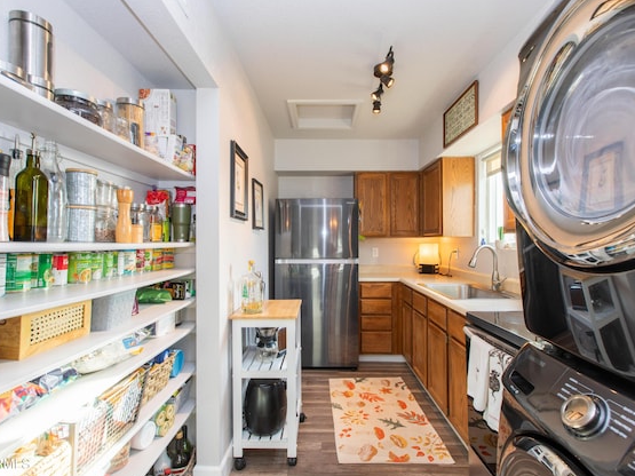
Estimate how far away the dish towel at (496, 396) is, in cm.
111.1
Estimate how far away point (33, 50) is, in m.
0.88
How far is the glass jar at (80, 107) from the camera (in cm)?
98.5
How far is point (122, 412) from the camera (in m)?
1.14
